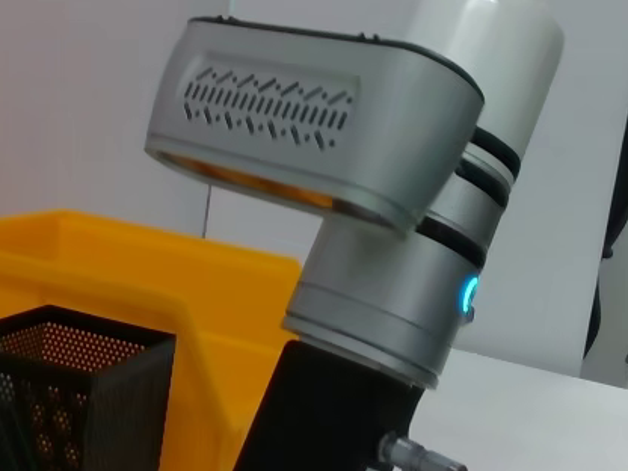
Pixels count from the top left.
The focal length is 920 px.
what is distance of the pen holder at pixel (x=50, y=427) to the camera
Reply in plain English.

Seen from the camera, the pen holder at pixel (x=50, y=427) lies at a depth of 15.1 inches.

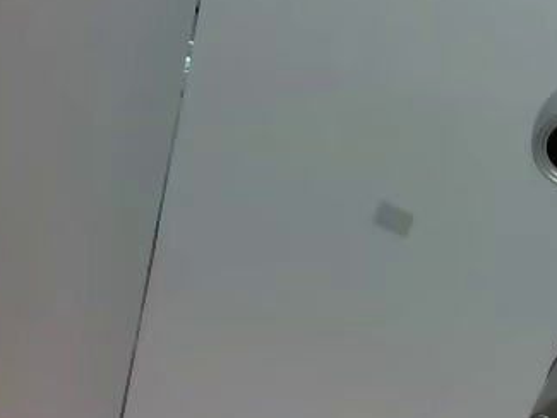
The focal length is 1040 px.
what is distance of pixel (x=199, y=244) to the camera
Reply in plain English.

Seen from the camera, pixel (x=199, y=244) lies at a depth of 34.0 inches.

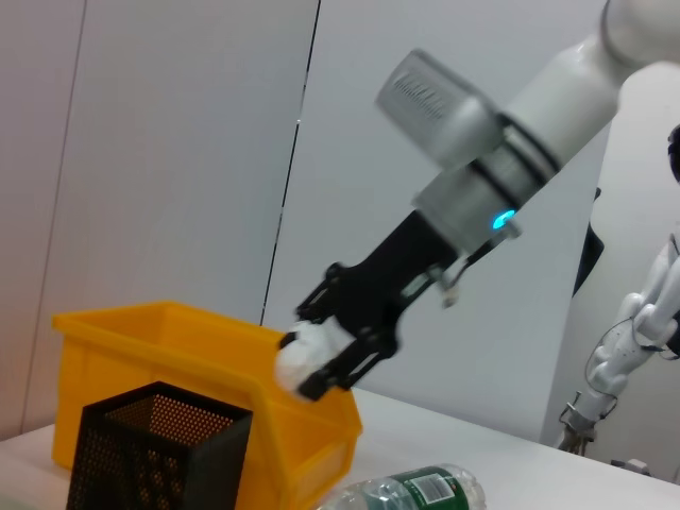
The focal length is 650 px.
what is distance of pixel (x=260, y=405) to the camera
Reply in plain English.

Seen from the camera, pixel (x=260, y=405) lies at a depth of 16.5 inches.

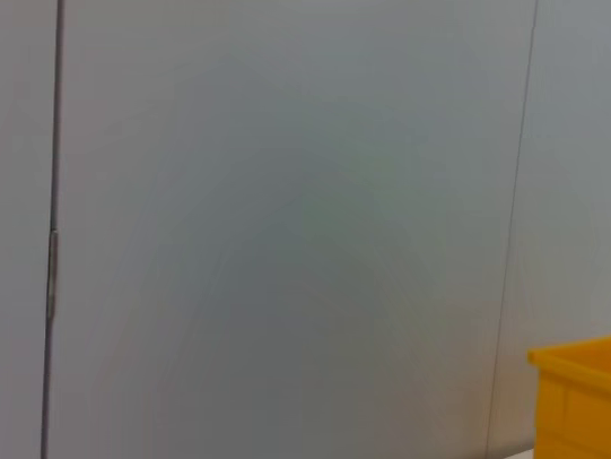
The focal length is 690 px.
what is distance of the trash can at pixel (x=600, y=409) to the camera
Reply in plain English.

Seen from the camera, the trash can at pixel (x=600, y=409) lies at a depth of 19.6 inches.

